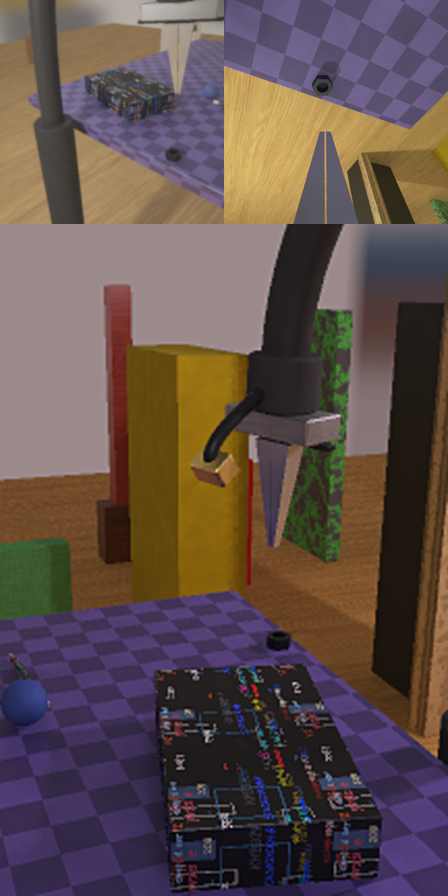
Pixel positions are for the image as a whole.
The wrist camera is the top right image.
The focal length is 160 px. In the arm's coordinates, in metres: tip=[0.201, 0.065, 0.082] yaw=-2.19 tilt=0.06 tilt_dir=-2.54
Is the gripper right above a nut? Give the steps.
Nut: pixel (322, 90)
Where the gripper would land: (320, 71)
Offset right in the picture ≈ 0.002 m
Offset up in the picture ≈ -0.025 m
Picture right, in the arm's axes = (cos(yaw), sin(yaw)) = (cos(-2.19), sin(-2.19)) = (-0.580, -0.814)
Picture up, in the arm's axes = (-sin(yaw), cos(yaw)) = (0.814, -0.580)
Move = offset right * picture right + offset up * picture up = 0.002 * (-0.580, -0.814) + (-0.025) * (0.814, -0.580) = (-0.022, 0.013) m
Goal = tip + move = (0.201, 0.065) + (-0.022, 0.013) = (0.179, 0.078) m
Distance to move = sqrt((-0.022)^2 + 0.013^2) = 0.026 m
Lined up (within 0.02 m)? 0.026 >= 0.02, so no
